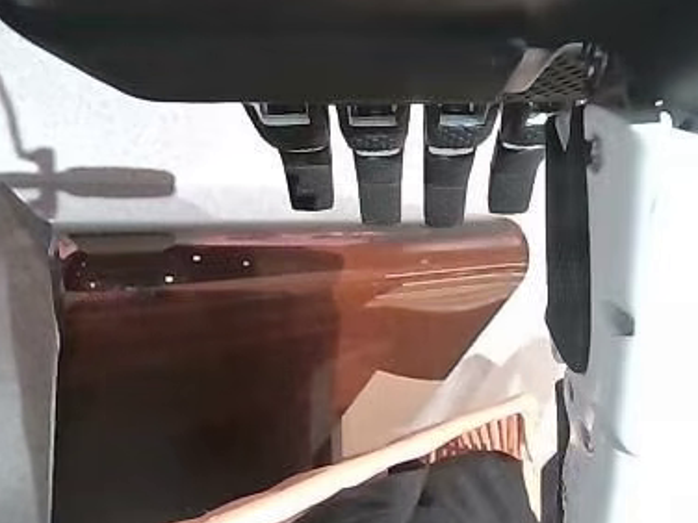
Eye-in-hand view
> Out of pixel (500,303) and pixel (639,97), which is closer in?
Pixel (639,97) is nearer.
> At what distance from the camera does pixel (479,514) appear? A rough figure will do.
I'd say 27 centimetres.
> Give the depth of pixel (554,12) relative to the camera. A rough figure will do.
I'd say 5 centimetres.
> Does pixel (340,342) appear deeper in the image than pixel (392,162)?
Yes.
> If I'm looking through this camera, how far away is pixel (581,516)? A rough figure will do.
Somewhere near 8 centimetres.
